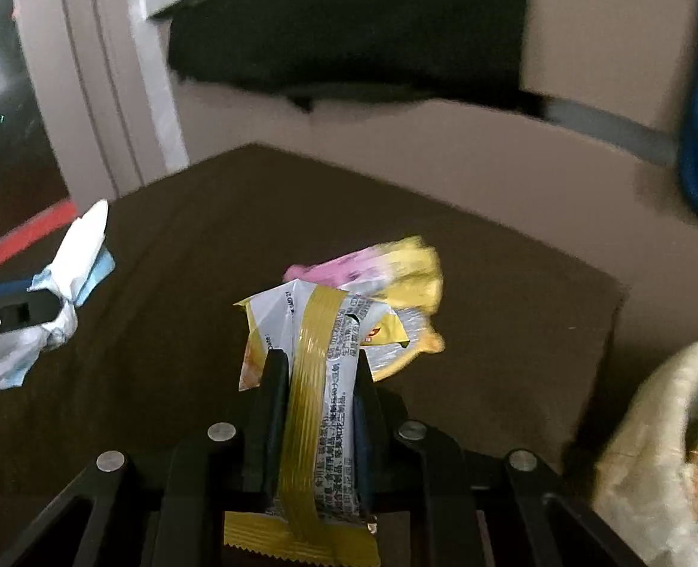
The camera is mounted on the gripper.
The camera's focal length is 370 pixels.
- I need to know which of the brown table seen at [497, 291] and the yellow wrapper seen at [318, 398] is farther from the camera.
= brown table
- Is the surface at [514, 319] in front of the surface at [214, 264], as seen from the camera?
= Yes.
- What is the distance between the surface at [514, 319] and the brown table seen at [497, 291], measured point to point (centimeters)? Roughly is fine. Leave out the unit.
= 3
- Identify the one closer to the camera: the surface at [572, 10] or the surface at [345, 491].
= surface at [345, 491]
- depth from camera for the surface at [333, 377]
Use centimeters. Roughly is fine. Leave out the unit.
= 10
